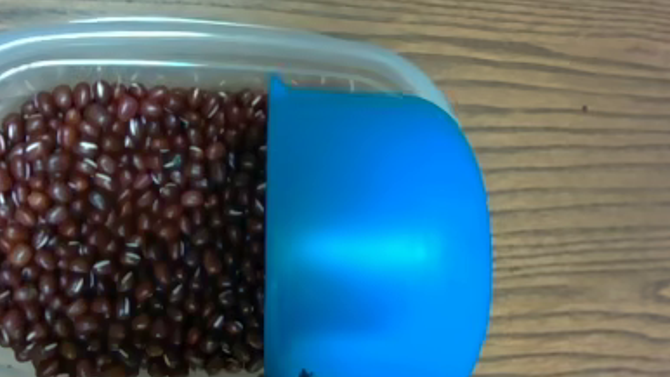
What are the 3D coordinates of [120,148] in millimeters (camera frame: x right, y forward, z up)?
(-66, 169, 12)

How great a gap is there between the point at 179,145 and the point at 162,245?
0.03 meters

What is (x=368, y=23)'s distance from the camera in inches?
9.84

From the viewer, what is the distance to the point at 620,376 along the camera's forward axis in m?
0.30

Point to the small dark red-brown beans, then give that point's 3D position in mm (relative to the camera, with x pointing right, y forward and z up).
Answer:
(120, 235), at (-67, 170, -15)

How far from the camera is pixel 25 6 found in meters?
0.20

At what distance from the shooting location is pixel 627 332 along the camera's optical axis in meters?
0.30

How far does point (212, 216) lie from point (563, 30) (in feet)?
0.67

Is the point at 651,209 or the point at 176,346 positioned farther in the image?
the point at 651,209

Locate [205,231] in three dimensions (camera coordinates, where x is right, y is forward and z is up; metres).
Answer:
(-0.042, 0.180, -0.014)

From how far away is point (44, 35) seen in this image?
13.9cm

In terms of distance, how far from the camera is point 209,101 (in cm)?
17.9

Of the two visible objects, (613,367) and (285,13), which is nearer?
(285,13)

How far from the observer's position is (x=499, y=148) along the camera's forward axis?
0.897ft

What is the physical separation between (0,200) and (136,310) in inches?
2.04

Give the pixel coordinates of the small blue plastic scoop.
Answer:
(379, 251)

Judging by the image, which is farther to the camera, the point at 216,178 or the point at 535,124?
the point at 535,124

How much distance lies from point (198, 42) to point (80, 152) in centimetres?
4.9

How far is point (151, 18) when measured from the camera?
8.59 inches
